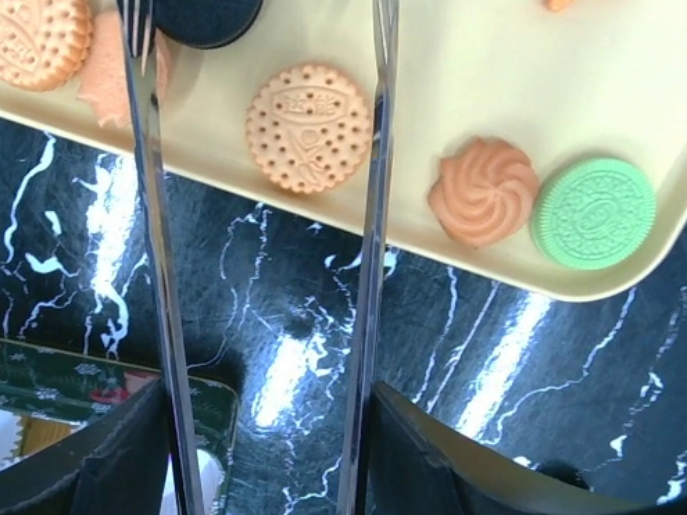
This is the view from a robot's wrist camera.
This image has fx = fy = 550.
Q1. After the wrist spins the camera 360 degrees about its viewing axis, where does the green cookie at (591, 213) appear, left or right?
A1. right

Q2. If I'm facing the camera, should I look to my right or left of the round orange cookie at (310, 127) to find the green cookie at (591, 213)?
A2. left

